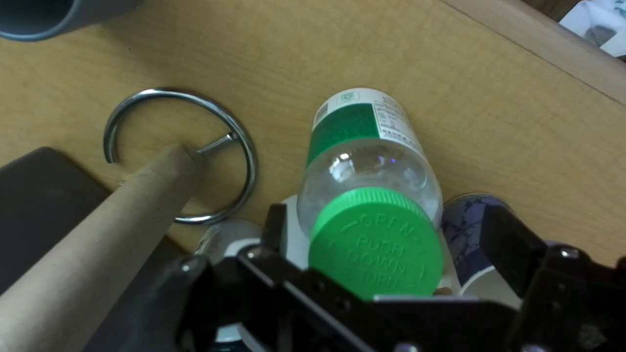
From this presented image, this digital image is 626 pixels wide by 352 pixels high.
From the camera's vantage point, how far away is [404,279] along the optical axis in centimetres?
15.3

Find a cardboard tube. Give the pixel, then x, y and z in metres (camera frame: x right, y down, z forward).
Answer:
(113,225), at (-0.117, 0.028, 0.207)

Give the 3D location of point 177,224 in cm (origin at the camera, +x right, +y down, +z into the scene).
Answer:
(-13.7, 4.7, 35.4)

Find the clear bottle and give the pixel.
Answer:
[369,161]

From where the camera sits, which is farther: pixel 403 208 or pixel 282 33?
pixel 282 33

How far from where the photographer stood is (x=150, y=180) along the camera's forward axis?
0.825 ft

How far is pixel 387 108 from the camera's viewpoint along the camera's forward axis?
0.24 meters

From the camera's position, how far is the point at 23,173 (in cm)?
28.2

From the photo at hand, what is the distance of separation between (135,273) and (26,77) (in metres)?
0.20

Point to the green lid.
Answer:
(376, 244)

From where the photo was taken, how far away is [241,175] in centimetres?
32.2

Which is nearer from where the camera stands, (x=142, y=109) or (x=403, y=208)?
(x=403, y=208)

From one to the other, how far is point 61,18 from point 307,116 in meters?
0.17

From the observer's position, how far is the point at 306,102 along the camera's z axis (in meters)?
0.29

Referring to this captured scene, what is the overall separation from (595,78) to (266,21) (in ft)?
0.83

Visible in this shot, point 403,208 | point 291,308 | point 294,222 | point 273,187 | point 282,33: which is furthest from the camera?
point 273,187

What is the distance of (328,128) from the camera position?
0.726 feet

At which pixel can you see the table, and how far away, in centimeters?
[513, 127], 29.6 centimeters

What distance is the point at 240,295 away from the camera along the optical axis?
11.4 cm

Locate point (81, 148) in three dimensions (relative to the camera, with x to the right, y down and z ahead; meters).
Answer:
(-0.207, -0.025, 0.317)

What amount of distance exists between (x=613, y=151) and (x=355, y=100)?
0.23 metres

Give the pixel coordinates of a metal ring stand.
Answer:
[250,161]

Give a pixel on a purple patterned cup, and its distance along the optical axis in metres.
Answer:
(462, 230), 0.292 metres
